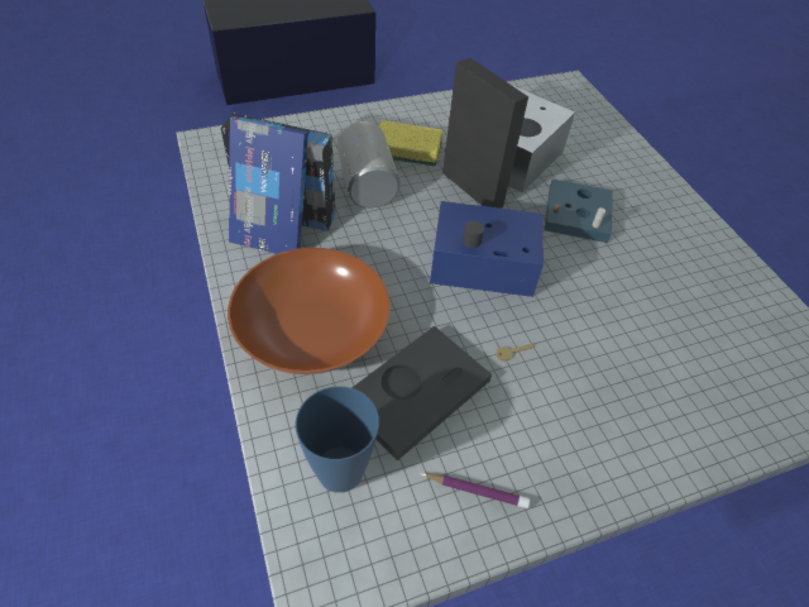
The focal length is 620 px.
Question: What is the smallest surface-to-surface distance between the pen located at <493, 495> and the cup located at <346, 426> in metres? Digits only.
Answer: 0.056

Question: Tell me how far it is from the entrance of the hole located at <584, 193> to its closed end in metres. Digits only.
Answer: 0.010

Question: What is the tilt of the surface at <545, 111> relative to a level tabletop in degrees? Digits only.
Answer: 1

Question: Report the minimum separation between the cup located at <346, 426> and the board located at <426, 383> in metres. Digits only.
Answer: 0.024

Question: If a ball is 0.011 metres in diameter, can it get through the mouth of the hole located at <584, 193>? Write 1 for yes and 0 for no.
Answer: 1

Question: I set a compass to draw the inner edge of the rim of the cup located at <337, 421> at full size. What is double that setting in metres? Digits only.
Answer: 0.072

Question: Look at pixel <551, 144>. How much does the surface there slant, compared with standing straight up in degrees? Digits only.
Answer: 1

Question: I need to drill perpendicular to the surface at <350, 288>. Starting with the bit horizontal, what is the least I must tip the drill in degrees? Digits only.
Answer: 55

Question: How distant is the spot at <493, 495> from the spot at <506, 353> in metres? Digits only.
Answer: 0.180

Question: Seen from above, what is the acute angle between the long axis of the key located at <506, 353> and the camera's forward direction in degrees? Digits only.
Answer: 66

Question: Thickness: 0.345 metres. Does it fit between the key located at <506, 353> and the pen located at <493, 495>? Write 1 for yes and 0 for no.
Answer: 0

